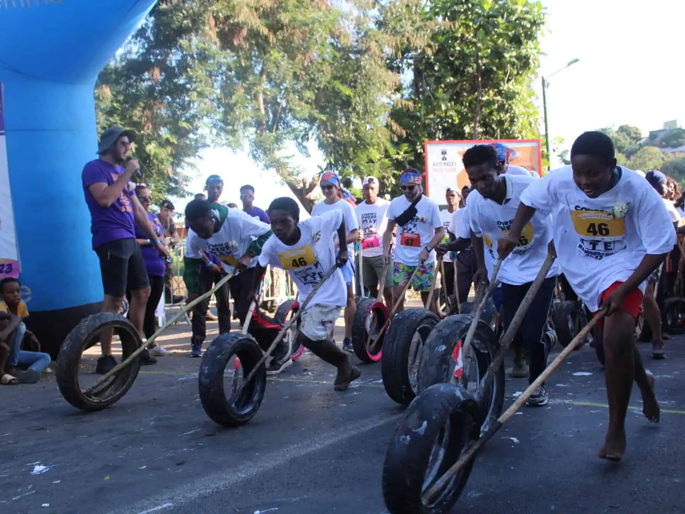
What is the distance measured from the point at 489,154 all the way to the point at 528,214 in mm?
873

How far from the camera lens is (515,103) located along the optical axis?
67.8 ft

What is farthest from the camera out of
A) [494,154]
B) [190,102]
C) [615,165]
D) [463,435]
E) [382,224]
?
[190,102]

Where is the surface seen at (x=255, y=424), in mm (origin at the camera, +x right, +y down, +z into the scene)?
(-597, 1152, 5346)

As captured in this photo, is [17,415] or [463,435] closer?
[463,435]

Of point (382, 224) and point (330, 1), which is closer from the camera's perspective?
point (382, 224)

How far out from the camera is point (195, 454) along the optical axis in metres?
4.62

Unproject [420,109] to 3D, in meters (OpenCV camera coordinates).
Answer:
(2.00, -3.79, 19.84)

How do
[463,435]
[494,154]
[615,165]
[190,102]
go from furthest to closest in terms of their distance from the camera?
[190,102] > [494,154] > [615,165] > [463,435]

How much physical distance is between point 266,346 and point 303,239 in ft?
5.13

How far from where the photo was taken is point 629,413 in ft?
16.4

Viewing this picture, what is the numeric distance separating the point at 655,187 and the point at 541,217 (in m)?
3.95

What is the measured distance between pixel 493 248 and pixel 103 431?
10.3 feet

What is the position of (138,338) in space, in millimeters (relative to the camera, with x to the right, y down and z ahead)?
(-1645, 656, 6291)

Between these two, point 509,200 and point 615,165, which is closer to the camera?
point 615,165

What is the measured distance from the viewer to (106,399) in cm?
603

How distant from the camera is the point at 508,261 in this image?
561cm

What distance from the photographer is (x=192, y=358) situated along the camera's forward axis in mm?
8702

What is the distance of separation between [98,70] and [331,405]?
515cm

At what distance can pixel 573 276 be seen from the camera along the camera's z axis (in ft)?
14.2

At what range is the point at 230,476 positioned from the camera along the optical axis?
413cm

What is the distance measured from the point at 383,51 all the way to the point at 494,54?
3.41m

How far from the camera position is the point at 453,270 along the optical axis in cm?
1143
